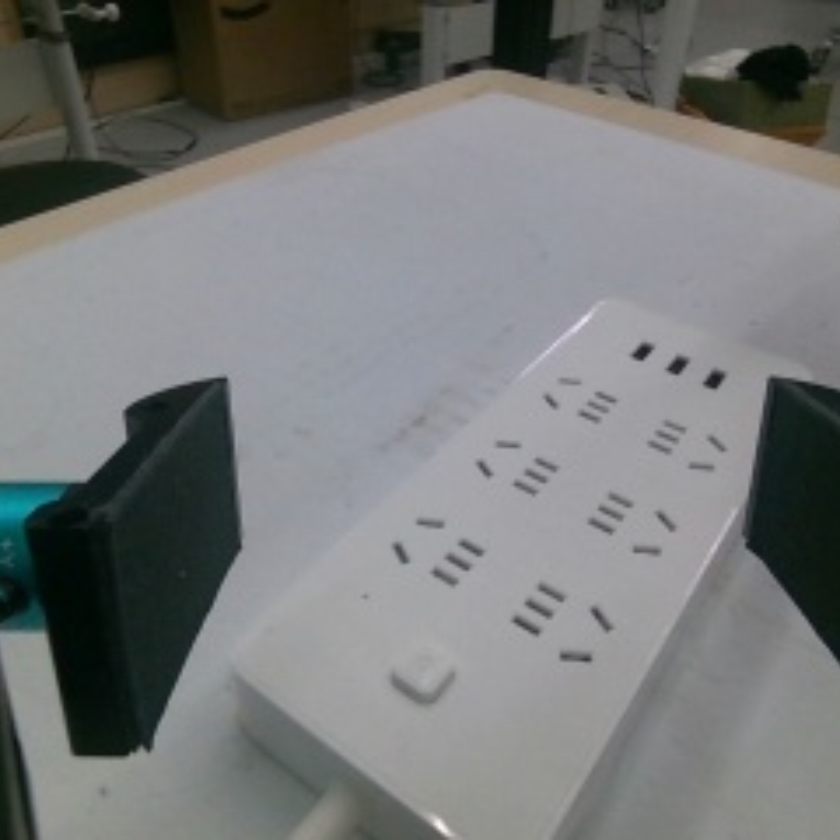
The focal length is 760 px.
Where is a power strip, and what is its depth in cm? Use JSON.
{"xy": [449, 663], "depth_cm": 18.2}
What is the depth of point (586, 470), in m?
0.236
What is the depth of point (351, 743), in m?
0.167
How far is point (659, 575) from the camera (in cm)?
20.6
